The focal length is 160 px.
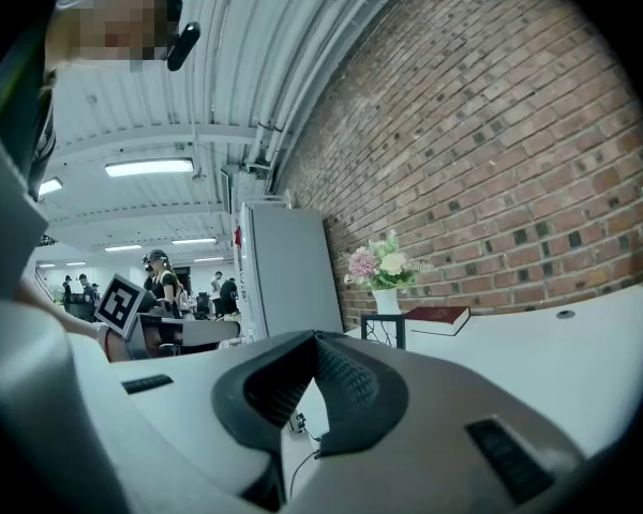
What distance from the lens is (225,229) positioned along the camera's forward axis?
13.866ft

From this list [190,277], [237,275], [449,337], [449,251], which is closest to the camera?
[449,337]

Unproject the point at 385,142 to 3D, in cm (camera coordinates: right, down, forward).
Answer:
(33.5, -57.9, 69.0)

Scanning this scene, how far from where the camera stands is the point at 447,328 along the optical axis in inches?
16.01

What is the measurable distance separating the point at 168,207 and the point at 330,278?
3.824 meters

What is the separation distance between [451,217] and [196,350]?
0.793m

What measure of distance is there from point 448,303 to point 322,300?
708 millimetres

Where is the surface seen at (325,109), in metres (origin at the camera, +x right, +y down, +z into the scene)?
(0.048, -1.241, 1.060)

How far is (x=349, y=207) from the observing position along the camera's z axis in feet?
3.272

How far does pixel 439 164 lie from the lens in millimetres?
500

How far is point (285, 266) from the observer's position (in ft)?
3.159

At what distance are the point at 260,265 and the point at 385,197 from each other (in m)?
0.769

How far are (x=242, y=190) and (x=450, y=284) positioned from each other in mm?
2826

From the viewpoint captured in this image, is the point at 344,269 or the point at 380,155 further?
the point at 344,269

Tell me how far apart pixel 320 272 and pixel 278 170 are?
1968 mm

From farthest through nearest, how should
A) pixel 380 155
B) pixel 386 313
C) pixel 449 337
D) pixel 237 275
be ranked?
pixel 237 275 → pixel 380 155 → pixel 449 337 → pixel 386 313

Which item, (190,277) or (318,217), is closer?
(318,217)

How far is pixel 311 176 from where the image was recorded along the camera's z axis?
54.30 inches

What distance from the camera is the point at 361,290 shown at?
98.7cm

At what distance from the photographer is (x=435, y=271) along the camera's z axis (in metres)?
0.588

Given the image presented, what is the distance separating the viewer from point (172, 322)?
0.145 metres

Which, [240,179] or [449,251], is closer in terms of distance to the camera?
[449,251]

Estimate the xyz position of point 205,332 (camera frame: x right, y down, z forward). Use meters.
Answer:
(-0.152, 0.102, 0.174)
